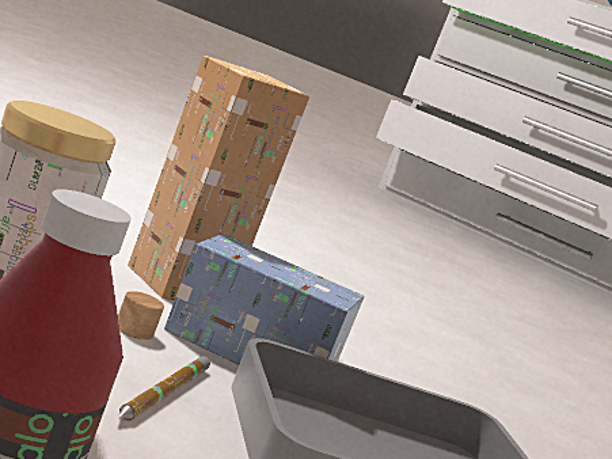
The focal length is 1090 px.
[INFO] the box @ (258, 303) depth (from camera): 79.5 centimetres.
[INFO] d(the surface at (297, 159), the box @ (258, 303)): 118.4 centimetres.
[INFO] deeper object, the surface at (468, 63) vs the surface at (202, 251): The surface at (468, 63).
